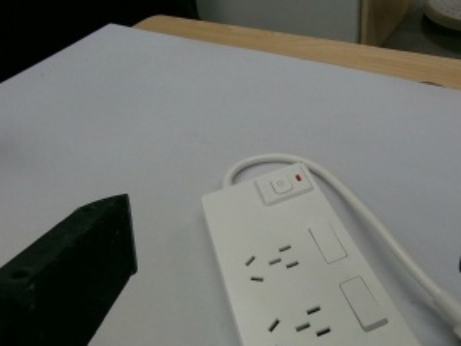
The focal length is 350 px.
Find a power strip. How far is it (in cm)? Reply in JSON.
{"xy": [311, 271], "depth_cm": 20.8}
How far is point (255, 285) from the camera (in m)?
0.207
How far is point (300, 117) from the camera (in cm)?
35.3
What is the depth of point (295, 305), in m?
0.195
